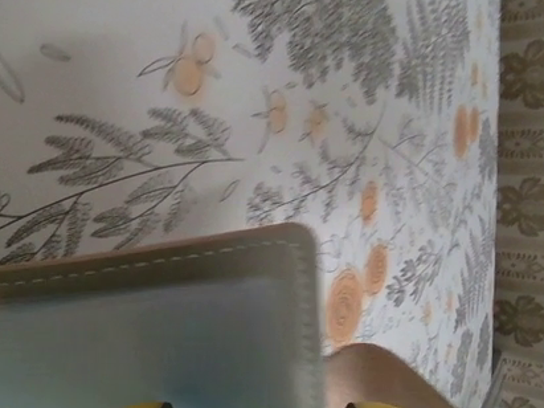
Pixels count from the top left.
What is the distance between the camera and pixel <180, 118>? A rough figure will do. 15 centimetres from the camera.
What's the camera depth reading for pixel <454, 392>? A rough figure will do. It's about 44 centimetres away.
pixel <466, 4> vs pixel <94, 346>, which is further away It's pixel <466, 4>.
